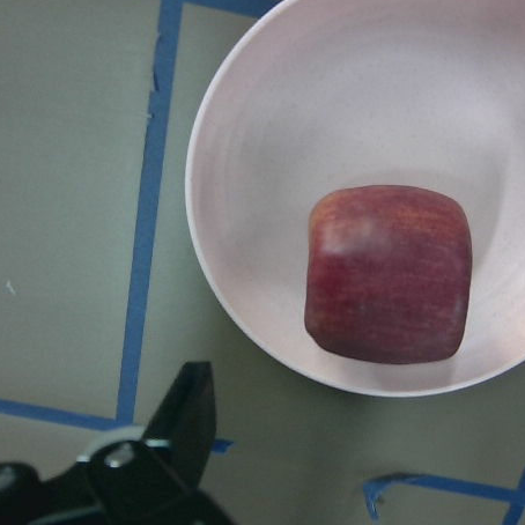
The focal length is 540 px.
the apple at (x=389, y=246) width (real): 6.0 cm
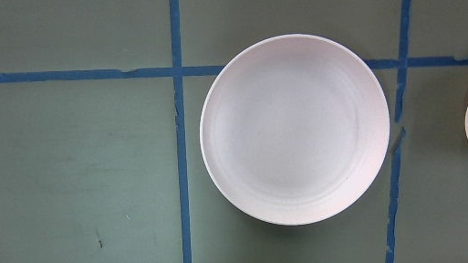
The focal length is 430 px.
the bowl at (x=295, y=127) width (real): 19.6 cm
